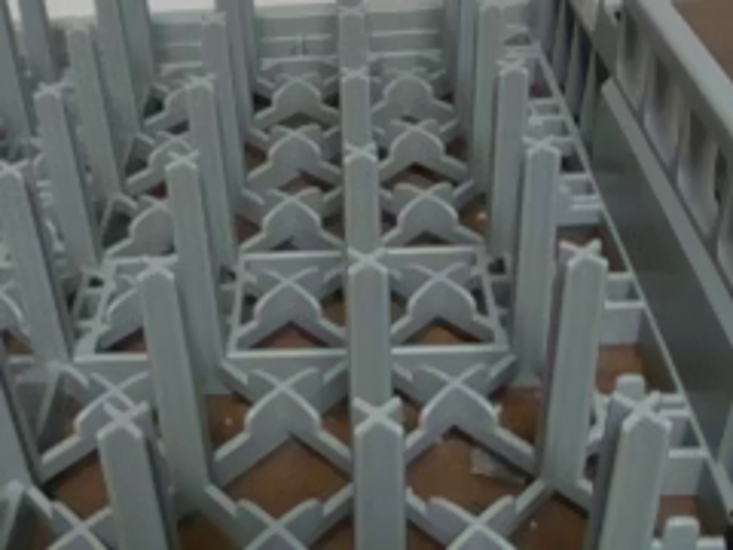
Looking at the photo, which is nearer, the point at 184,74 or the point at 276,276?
the point at 276,276

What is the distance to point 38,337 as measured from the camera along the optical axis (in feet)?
1.06

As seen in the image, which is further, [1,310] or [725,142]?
[1,310]

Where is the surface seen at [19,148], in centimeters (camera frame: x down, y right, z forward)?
(-5.8, -16.1, 44.2)

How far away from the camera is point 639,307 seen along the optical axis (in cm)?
35.0

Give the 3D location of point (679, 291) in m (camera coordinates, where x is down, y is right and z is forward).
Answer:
(0.004, 0.096, 0.323)

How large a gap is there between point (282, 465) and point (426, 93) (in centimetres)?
22.7

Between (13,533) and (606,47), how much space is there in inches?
11.05

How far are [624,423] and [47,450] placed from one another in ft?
0.61

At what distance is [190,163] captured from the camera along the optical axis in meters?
0.29

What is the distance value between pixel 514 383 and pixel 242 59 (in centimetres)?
20.5

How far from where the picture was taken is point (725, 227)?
0.29 m

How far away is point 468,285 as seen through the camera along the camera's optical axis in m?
0.36

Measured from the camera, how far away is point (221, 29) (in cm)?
40.5

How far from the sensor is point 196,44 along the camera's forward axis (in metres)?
0.53

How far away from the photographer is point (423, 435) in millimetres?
310

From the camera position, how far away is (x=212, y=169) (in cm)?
34.6

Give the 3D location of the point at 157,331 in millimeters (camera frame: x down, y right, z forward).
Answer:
(14, -54, 254)

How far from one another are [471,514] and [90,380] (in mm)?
130

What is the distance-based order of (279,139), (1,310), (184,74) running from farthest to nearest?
(184,74), (279,139), (1,310)

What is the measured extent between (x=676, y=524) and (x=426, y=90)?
0.843 ft

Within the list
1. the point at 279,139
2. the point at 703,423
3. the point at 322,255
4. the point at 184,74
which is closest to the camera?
the point at 703,423

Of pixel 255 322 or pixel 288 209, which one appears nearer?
pixel 255 322
